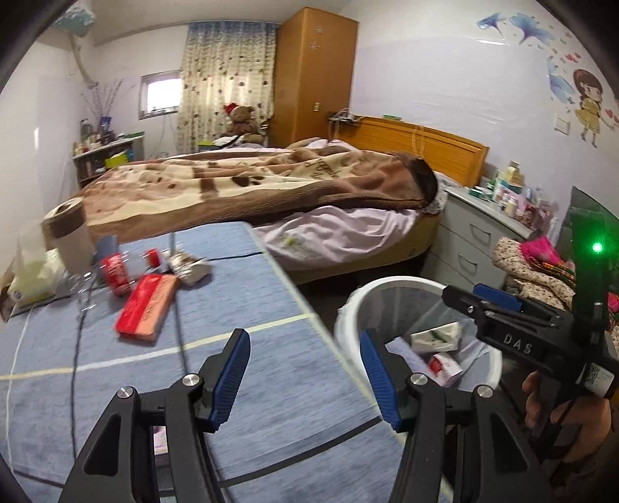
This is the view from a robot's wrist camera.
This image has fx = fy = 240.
which of the spot at (295, 277) and the spot at (426, 202) does the camera see from farther away
Answer: The spot at (426, 202).
the spot at (252, 404) further from lens than the spot at (273, 296)
Answer: No.
Which is farther out, the spot at (275, 375) or the spot at (370, 371)?
Answer: The spot at (275, 375).
Please compute the straight-line distance between the spot at (252, 404) and the spot at (273, 296).
Answer: 15.1 centimeters.
What depth would a depth sensor at the camera report for the spot at (342, 91)?
Answer: 171.9 centimeters.
From the spot at (426, 202), how far is the spot at (295, 277)?
Answer: 59.8 centimeters.
